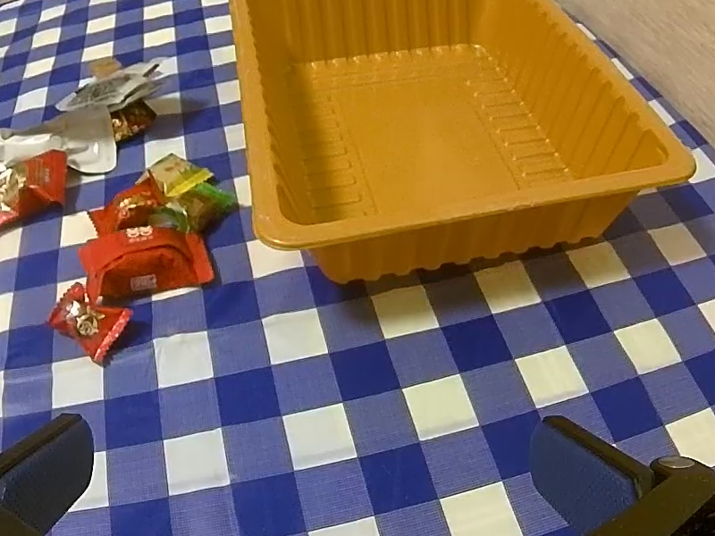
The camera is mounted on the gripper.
To reach the red candy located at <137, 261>, which way would the orange plastic tray located at <430, 116> need to slide across the image, right or left?
A) left
B) right
A) left
Is the red candy slimmer than 16 mm?
A) Yes
B) No
B) No
In the frame, which way do you look from the red candy to find the orange plastic tray located at <430, 116>: down or up?
A) up
B) down
A) up
